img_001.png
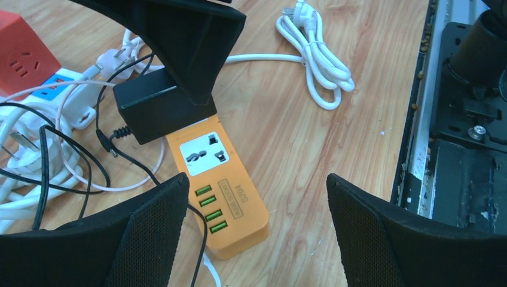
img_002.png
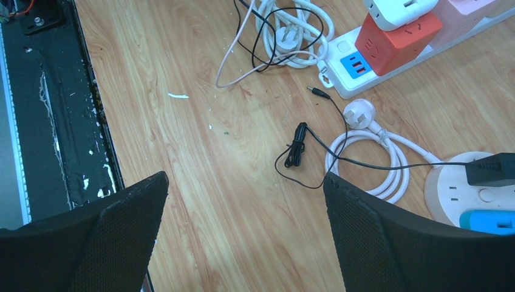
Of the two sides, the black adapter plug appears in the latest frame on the right.
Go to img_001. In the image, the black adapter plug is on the left.
